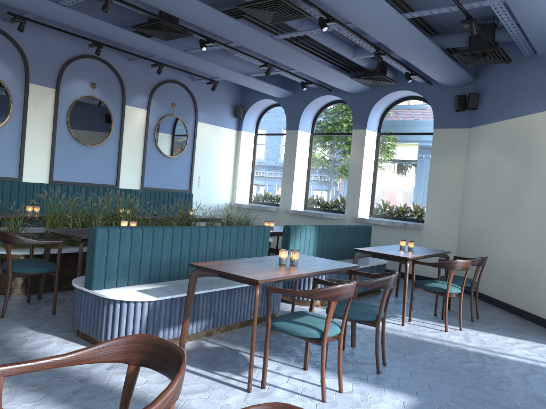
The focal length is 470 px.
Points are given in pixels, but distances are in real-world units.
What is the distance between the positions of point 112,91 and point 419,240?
606 centimetres

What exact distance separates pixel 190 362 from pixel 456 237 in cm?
575

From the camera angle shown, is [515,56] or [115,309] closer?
[115,309]

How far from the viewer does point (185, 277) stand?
447cm

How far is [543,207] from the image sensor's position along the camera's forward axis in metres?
5.93

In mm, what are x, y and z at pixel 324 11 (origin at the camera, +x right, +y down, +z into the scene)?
(595, -2230, 5471)

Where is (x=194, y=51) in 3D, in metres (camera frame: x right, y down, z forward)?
(-1.26, -2.47, 7.65)

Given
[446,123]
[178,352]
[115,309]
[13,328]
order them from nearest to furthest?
[178,352], [115,309], [13,328], [446,123]

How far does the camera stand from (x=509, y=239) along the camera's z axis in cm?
655

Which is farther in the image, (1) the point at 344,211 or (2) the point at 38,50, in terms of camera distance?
(1) the point at 344,211

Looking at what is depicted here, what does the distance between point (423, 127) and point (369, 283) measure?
598 centimetres

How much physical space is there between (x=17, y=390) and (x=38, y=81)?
5833 millimetres

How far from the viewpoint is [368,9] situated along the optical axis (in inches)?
201

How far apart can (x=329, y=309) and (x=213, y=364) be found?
111cm

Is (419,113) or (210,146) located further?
(210,146)

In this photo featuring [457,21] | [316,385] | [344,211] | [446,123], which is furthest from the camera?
[344,211]

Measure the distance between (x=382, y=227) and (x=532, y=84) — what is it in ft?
11.4

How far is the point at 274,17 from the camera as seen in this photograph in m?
5.56

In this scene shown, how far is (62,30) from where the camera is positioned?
7.08m

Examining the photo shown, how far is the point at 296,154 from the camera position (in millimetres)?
10033

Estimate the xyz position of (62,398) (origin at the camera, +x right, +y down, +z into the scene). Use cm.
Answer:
(-127, 117, 285)

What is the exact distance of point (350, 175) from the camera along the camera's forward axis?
30.2 feet

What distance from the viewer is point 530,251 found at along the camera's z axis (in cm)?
611
